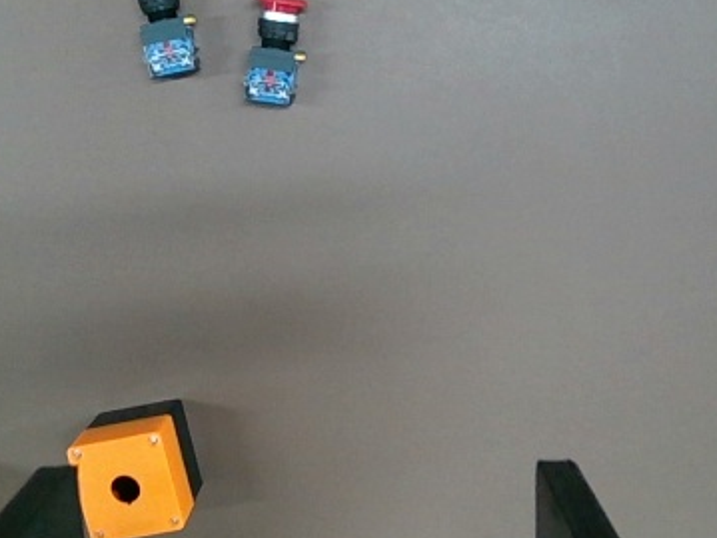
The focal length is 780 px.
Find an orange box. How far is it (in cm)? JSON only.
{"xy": [136, 453], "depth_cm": 56.3}
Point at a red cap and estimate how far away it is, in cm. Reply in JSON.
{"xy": [278, 3], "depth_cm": 54.8}
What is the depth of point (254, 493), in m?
0.63
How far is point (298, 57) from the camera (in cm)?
55.6
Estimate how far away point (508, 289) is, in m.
0.60
